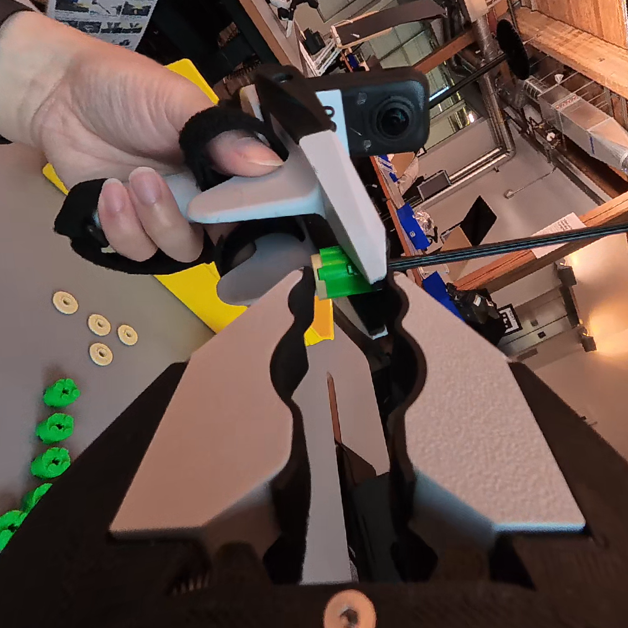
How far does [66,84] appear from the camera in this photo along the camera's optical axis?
20.6 centimetres

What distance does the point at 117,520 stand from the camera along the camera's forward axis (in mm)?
68

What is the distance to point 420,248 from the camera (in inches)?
122.48

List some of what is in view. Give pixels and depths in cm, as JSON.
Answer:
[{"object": "rod", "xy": [539, 240], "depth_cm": 23.9}]

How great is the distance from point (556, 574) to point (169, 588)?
0.163ft

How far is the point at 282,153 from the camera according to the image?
176mm

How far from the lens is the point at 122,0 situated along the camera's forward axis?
128.5 cm

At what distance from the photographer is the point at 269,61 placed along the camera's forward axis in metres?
1.474

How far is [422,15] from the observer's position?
1.789m

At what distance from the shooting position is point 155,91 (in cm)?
19.3

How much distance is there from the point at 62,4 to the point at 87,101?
52.69 inches

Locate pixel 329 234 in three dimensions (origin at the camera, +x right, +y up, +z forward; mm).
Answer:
(8, 34, 186)

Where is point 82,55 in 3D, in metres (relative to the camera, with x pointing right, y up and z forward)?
(-0.098, 0.113, 0.204)
